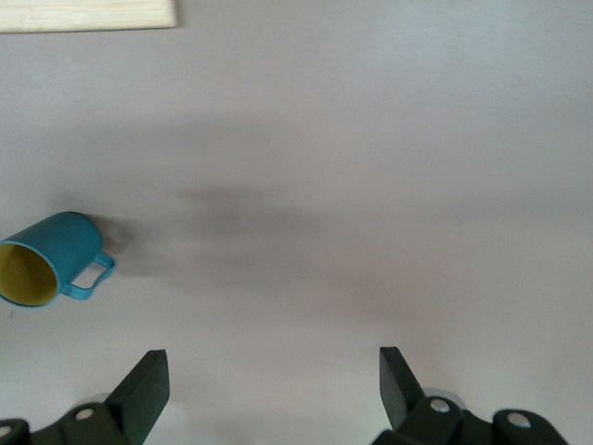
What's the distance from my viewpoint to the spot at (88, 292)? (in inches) Looks like 16.1 in.
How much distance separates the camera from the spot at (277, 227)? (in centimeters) It's about 44.7 cm away.
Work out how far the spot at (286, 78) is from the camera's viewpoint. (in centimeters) 38.2 cm, roughly.
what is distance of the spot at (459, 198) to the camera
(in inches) It's about 16.7 in away.
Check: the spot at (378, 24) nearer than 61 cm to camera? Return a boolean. True
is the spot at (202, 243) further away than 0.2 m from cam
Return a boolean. True
